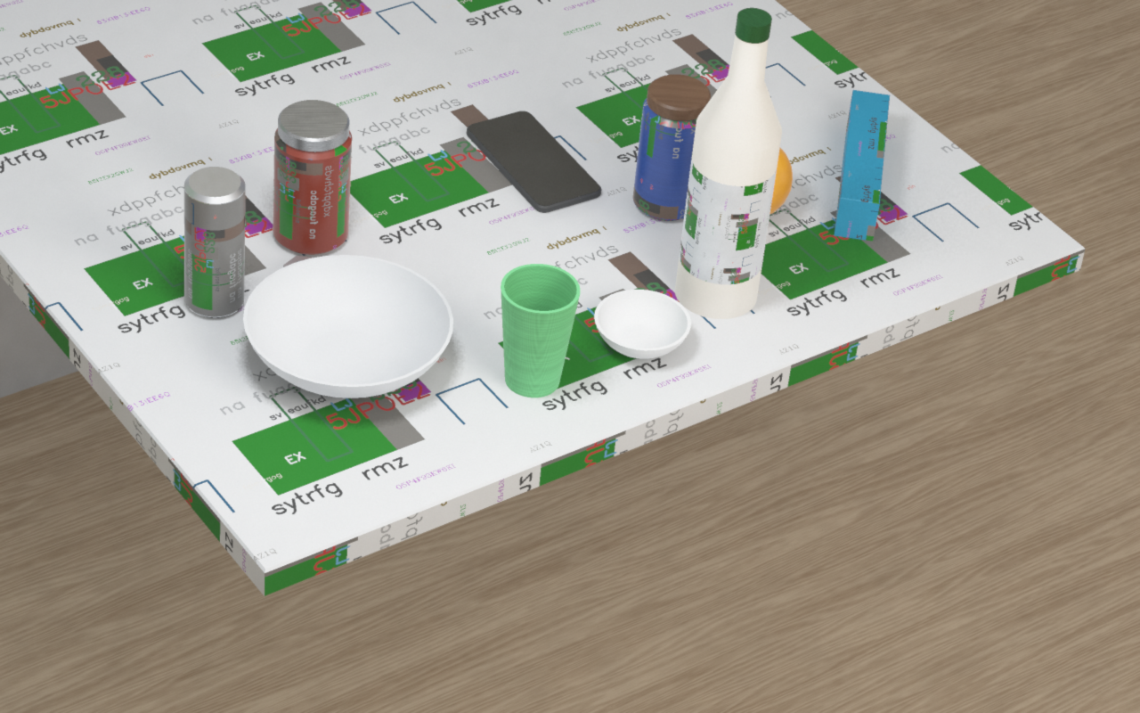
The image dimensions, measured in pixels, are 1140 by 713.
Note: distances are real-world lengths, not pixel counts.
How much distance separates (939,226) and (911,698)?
2.274 ft

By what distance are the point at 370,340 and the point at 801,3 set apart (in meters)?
1.923

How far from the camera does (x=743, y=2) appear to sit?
3092 mm

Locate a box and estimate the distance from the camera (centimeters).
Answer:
(862,166), 280.0 centimeters

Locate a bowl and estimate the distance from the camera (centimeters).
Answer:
(347, 324), 262.0 centimeters

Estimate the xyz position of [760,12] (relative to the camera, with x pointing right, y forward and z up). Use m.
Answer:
(0.163, 2.521, 0.295)

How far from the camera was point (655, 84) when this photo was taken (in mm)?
2727

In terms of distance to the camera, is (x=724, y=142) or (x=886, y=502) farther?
(x=886, y=502)

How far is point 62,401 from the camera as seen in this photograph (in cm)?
355.9

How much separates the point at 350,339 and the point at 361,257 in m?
0.077

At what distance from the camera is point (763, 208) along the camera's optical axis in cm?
261.2

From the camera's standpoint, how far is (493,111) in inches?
114.22

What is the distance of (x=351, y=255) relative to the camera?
8.627ft

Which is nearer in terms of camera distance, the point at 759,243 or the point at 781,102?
the point at 759,243

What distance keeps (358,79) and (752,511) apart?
0.854m

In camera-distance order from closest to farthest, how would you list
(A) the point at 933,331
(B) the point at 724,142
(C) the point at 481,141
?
(B) the point at 724,142 → (C) the point at 481,141 → (A) the point at 933,331

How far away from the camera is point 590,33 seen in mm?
3023

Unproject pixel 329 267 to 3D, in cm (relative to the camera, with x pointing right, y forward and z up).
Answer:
(-21.5, 262.7, 7.9)

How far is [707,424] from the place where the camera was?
11.877 feet
